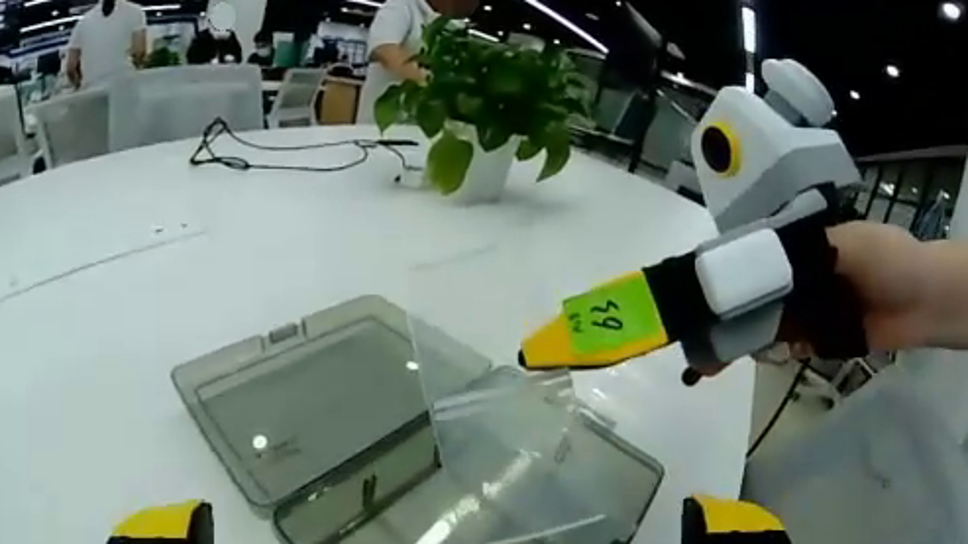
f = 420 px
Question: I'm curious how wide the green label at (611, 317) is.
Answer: about 0.019m

